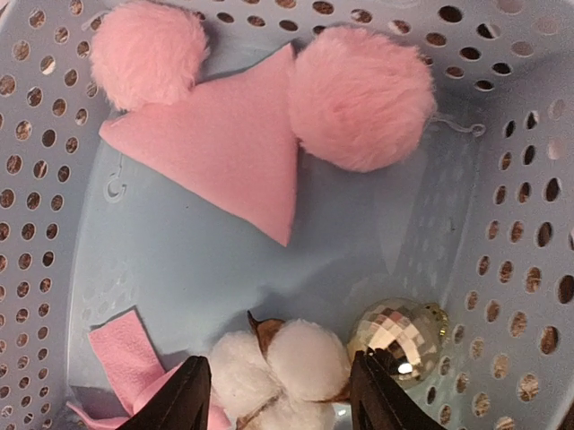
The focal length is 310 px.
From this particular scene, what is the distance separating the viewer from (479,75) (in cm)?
9.9

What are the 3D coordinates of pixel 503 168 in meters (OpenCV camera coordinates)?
(0.094, -0.020, 0.104)

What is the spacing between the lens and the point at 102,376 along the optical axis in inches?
5.65

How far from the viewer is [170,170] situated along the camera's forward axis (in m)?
0.130

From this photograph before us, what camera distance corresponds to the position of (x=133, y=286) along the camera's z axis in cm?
14.1

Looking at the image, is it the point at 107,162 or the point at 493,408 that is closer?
the point at 493,408

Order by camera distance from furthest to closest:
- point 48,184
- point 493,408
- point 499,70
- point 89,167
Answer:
point 89,167
point 48,184
point 499,70
point 493,408

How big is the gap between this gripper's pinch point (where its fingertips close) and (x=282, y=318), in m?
0.038

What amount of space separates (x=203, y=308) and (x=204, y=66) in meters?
0.116

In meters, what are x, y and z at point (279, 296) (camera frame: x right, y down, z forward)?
(0.000, 0.035, 0.132)

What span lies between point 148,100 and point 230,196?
2.23 inches

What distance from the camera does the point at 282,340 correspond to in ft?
0.370

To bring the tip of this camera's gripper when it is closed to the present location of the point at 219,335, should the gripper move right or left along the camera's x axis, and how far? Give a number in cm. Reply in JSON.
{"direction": "left", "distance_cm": 2.8}

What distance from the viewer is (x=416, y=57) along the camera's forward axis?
0.092 meters

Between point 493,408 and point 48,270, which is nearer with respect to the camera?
point 493,408

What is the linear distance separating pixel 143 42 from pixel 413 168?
127mm

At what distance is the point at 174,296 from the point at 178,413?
77 millimetres

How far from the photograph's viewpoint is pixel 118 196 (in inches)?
5.58

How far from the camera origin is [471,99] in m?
0.117

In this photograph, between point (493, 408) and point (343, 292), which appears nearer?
point (493, 408)

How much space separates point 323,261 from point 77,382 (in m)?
0.170

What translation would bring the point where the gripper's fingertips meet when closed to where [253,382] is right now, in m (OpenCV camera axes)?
(-0.011, 0.017, 0.020)

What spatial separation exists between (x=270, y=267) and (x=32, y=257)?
0.116 m

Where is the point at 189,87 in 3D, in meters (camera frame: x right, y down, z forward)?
(-0.039, -0.056, 0.123)

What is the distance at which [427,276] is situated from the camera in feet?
0.406

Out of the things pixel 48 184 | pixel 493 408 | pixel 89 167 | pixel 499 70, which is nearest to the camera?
pixel 493 408

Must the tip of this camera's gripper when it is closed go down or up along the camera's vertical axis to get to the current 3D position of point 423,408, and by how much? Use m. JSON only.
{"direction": "down", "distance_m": 0.033}
